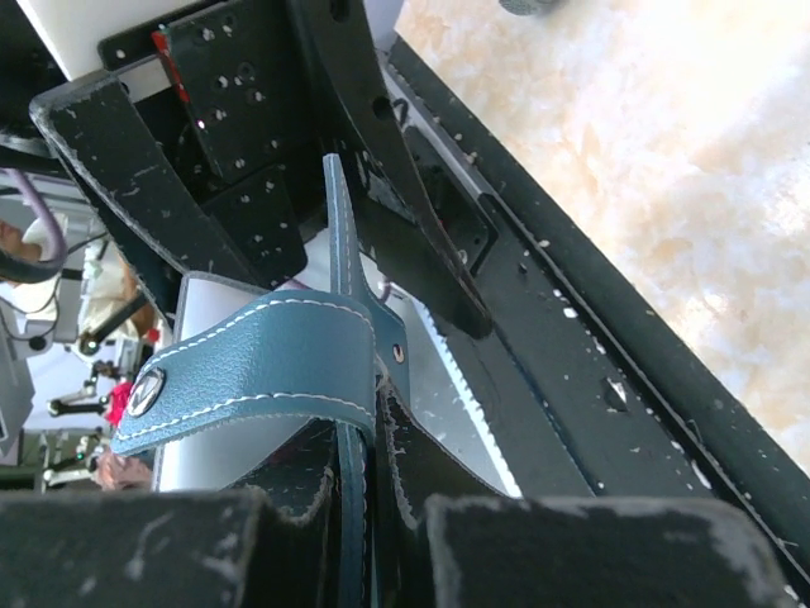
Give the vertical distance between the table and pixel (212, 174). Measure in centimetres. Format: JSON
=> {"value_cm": 25.3}
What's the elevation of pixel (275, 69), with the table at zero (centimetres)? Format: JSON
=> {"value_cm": 24.1}
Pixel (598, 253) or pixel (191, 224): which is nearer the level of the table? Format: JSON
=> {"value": "pixel (598, 253)"}
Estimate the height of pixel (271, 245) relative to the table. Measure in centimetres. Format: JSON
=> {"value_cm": 22.7}
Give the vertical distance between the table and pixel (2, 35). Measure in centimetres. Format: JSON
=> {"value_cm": 32.0}
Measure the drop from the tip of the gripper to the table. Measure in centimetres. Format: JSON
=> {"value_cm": 21.7}
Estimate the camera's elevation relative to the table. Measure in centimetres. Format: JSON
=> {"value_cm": 28.7}
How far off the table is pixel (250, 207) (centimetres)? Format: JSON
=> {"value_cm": 23.9}
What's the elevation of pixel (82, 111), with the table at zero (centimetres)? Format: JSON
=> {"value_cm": 29.2}
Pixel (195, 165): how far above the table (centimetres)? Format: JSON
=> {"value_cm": 25.9}
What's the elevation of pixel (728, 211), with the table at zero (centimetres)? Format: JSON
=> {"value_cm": 0.0}
